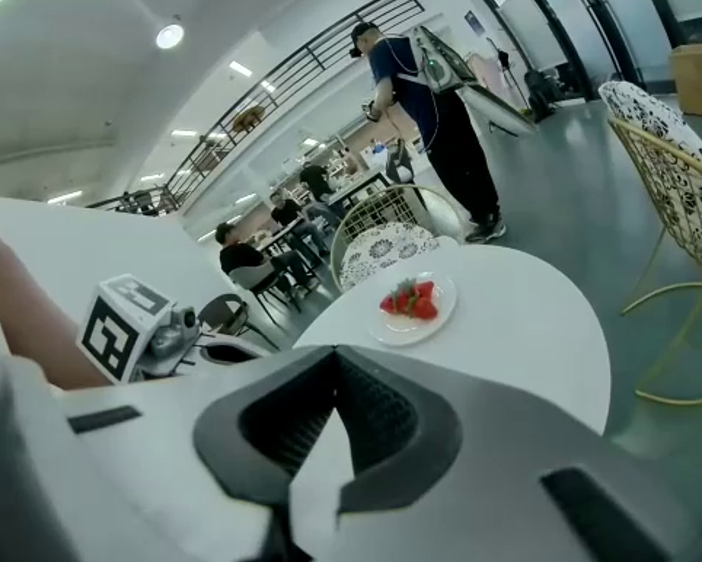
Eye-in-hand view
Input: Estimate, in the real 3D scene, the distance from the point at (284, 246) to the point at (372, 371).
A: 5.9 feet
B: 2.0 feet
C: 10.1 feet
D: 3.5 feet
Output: C: 10.1 feet
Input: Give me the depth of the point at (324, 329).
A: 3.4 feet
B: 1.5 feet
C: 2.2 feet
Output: B: 1.5 feet
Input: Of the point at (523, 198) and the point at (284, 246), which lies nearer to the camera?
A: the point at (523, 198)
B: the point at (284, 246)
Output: A: the point at (523, 198)
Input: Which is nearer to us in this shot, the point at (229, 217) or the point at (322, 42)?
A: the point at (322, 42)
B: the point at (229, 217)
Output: A: the point at (322, 42)
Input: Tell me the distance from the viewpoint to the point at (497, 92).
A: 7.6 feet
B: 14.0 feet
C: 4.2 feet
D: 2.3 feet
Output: A: 7.6 feet
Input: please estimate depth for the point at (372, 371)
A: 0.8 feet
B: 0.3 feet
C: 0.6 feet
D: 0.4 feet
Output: B: 0.3 feet
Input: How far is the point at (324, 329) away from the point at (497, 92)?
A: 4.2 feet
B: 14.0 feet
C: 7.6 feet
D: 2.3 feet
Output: B: 14.0 feet
